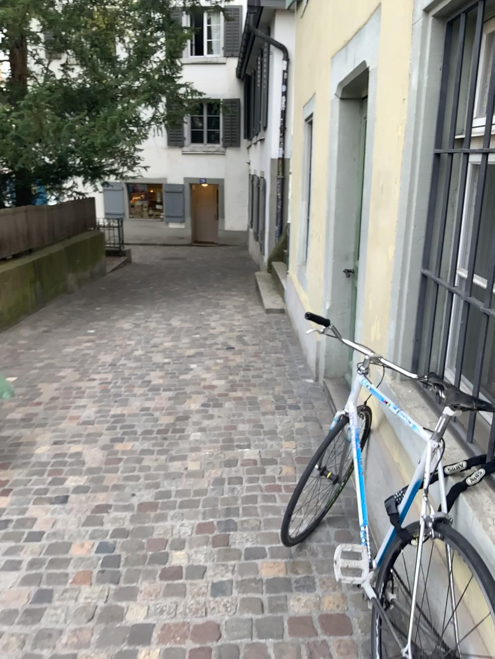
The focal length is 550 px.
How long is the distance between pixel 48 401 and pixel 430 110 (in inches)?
133

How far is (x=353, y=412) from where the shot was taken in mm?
2254

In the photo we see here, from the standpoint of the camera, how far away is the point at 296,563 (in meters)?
2.25

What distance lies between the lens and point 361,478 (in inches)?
99.1

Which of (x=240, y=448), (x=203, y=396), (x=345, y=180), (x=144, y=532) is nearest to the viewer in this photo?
(x=144, y=532)

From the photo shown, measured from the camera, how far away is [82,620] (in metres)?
1.97

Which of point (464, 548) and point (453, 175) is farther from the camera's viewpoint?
point (453, 175)

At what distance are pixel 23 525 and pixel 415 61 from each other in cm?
259

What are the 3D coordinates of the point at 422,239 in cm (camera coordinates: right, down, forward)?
(68, -32, 212)

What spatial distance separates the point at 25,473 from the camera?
305cm

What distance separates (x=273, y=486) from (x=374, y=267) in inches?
48.4

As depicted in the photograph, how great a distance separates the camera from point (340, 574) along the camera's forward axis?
192cm

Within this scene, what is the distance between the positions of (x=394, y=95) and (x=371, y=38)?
1.76ft

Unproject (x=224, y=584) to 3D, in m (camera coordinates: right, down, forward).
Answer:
(-0.09, 1.02, 2.13)

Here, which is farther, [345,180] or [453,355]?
[345,180]

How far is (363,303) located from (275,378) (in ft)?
6.05

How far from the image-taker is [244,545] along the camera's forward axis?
7.78ft

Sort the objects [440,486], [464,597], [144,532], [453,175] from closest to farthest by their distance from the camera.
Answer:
[464,597] < [440,486] < [453,175] < [144,532]

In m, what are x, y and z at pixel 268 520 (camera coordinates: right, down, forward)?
(0.10, 0.92, 2.55)

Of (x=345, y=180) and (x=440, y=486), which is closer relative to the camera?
(x=440, y=486)

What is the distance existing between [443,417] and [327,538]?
3.78 feet

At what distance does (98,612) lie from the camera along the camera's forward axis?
6.58ft

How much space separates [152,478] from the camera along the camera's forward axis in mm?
2953
